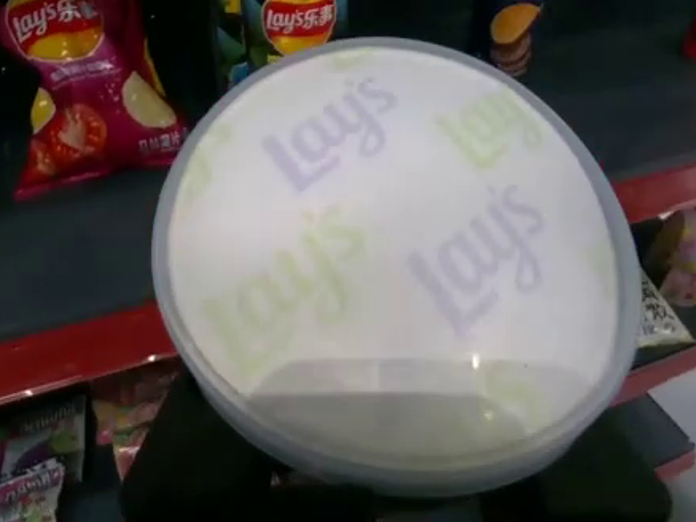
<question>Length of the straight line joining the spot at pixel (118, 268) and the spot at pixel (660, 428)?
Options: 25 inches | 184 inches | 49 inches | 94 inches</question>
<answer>49 inches</answer>
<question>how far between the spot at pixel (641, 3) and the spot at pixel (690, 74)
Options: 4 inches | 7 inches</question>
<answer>7 inches</answer>
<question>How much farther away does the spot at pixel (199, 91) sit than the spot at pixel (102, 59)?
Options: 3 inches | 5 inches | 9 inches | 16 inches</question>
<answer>5 inches</answer>
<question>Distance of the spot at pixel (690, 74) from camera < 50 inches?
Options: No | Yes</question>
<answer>Yes</answer>
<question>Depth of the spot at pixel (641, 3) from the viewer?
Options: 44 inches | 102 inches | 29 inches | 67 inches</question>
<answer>29 inches</answer>
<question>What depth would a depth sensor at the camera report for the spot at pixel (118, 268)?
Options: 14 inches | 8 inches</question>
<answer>14 inches</answer>
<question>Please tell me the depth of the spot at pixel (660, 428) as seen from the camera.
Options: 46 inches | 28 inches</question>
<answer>46 inches</answer>
